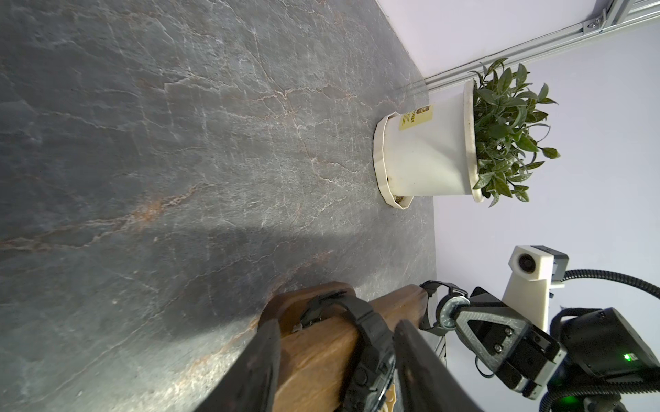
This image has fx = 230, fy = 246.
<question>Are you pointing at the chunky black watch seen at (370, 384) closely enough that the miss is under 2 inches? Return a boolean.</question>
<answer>False</answer>
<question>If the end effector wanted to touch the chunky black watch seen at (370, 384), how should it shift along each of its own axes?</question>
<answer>Right: 0.9 inches, then down: 2.5 inches, then forward: 0.6 inches</answer>
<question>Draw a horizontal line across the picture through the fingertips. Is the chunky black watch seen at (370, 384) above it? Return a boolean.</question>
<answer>False</answer>
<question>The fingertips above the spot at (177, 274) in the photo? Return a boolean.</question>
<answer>False</answer>
